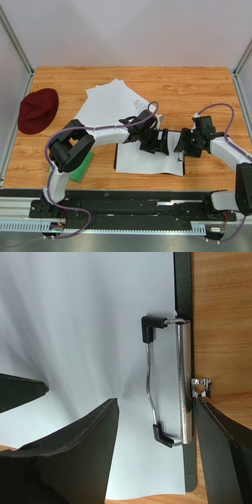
(1) In this picture, the folder at (183,284) is left of the gripper or right?
Solution: right
(2) What forward advance puts the fingertips level with the folder at (183,284)?
Solution: 0.032 metres
(3) How far forward along the approach axis does the clip at (185,383) sit relative to the gripper's fingertips?
Solution: 0.005 metres
